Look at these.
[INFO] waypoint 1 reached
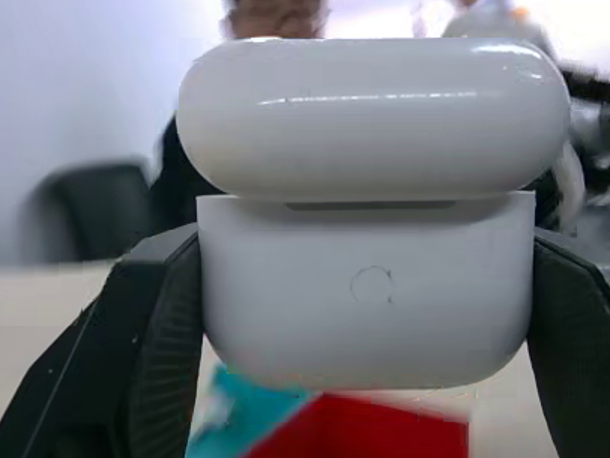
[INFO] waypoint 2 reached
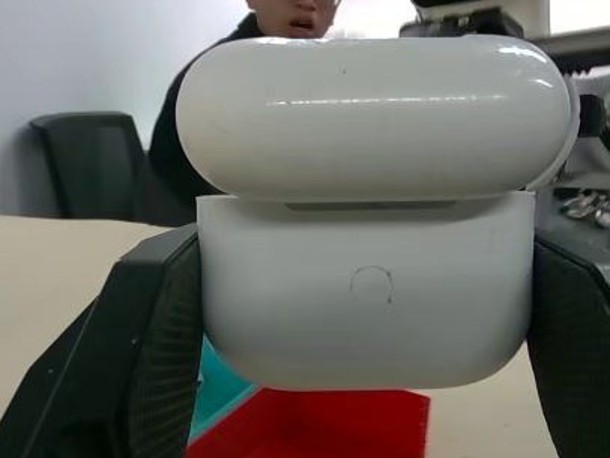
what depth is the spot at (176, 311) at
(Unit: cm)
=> Estimated at 8.1 centimetres.
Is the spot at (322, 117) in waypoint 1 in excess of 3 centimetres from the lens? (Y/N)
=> Y
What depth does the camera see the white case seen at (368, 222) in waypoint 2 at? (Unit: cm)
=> Approximately 8.6 centimetres.
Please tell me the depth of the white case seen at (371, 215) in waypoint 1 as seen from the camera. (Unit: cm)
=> Around 8.6 centimetres.
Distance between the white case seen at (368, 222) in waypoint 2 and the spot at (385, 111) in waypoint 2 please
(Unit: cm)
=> It's about 1.7 centimetres.
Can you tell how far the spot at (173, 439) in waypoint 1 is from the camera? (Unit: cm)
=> Roughly 7.5 centimetres.
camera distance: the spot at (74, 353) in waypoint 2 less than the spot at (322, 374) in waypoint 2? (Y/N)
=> Y
